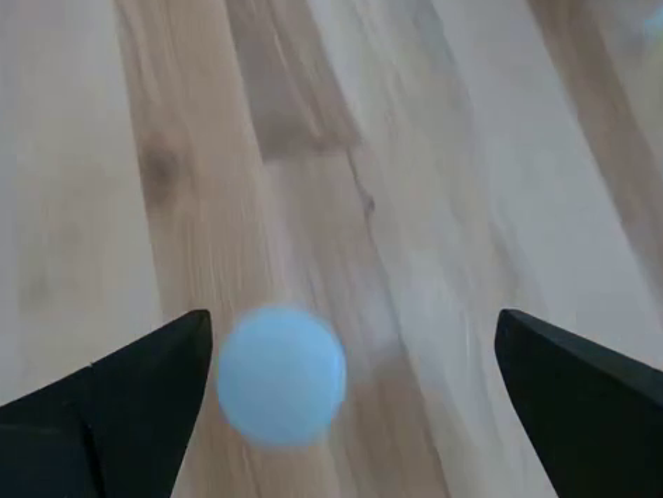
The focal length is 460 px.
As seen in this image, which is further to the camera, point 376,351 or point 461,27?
point 461,27

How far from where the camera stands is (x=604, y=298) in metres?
0.171

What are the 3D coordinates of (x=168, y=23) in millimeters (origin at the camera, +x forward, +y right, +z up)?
(181, -66, 91)

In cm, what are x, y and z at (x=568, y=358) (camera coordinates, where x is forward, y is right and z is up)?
(8.2, 4.2, -1.9)

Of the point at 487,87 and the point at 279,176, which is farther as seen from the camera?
the point at 487,87

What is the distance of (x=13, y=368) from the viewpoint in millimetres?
138

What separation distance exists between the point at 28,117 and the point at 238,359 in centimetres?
13.7

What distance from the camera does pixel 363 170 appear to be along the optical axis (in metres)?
0.174

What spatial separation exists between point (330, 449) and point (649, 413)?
0.100 metres

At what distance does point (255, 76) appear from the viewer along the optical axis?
179mm

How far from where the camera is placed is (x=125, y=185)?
6.29 inches

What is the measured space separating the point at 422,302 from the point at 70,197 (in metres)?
0.129

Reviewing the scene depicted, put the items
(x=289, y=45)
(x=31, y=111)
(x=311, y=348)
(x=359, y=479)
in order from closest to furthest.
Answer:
1. (x=311, y=348)
2. (x=359, y=479)
3. (x=31, y=111)
4. (x=289, y=45)

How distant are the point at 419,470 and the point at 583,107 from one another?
0.160m

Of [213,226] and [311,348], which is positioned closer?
[311,348]

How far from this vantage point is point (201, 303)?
0.152 metres

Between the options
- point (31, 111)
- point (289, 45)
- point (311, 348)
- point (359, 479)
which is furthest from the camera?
point (289, 45)

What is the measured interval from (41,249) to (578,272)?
0.629 ft

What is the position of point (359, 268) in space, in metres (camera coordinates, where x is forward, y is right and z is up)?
(0.162, 0.010, -0.007)

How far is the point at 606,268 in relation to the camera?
0.174m

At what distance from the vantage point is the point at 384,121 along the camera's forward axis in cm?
18.1

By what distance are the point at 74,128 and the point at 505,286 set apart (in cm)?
16.7

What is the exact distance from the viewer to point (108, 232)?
6.08 inches
